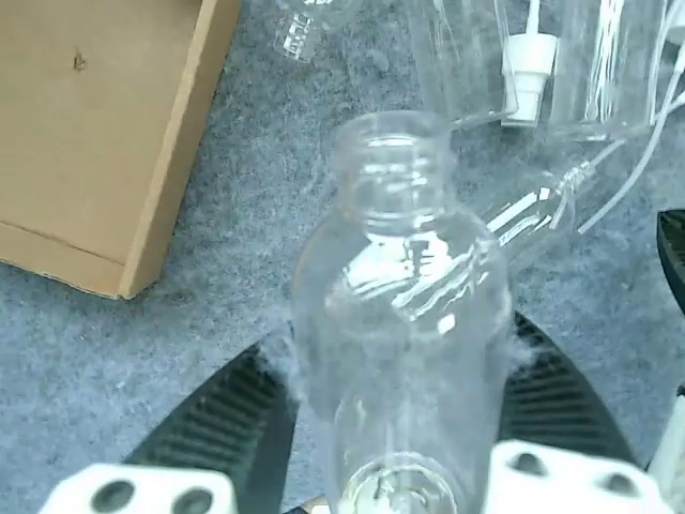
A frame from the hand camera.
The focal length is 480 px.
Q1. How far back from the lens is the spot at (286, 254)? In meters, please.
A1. approx. 0.258 m

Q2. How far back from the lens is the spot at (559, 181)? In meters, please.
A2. approx. 0.245 m

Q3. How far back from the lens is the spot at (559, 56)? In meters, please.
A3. approx. 0.233 m

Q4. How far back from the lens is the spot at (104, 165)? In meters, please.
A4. approx. 0.252 m

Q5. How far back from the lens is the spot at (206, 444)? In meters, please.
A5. approx. 0.088 m

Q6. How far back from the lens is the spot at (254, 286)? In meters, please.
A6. approx. 0.263 m

